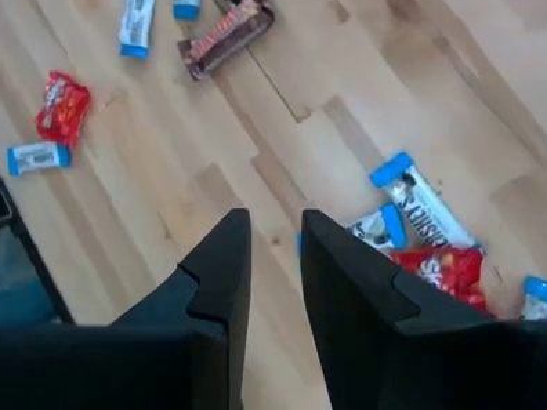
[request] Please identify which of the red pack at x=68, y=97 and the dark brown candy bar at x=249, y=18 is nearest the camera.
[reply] The dark brown candy bar.
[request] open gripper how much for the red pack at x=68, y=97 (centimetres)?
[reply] 4.6 cm.
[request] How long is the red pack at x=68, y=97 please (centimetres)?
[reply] 7.0 cm.
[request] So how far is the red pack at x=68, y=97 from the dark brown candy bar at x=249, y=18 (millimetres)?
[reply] 227 mm.
